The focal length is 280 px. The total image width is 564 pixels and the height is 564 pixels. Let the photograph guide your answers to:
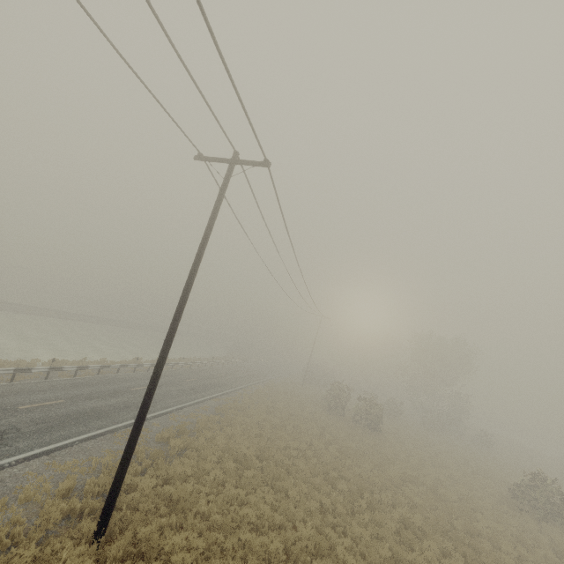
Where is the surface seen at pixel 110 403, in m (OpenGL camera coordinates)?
(-10.15, -7.18, -16.70)

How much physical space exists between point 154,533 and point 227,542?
2223 millimetres

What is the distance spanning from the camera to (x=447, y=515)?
14516 millimetres

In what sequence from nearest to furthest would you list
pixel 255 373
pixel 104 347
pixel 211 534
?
pixel 211 534 → pixel 104 347 → pixel 255 373

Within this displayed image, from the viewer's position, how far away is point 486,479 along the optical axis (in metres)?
21.8

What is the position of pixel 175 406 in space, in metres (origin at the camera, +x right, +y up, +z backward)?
(-7.36, -8.64, -19.55)

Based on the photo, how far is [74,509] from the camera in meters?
8.34

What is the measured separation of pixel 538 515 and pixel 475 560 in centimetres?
991

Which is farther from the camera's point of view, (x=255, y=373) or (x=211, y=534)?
(x=255, y=373)

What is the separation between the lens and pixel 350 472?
16609 mm

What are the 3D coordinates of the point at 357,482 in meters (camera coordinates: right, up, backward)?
(4.12, -10.97, -15.43)

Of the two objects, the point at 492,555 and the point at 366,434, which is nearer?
the point at 492,555

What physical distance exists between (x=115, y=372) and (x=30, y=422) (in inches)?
508

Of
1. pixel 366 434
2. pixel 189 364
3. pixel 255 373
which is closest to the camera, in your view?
pixel 366 434

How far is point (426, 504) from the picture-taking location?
15.2 meters

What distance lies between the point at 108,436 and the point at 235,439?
696 cm

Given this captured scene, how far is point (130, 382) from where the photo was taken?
72.0 feet

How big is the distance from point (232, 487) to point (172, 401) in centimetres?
1055

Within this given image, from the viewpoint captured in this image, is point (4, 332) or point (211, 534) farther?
point (4, 332)
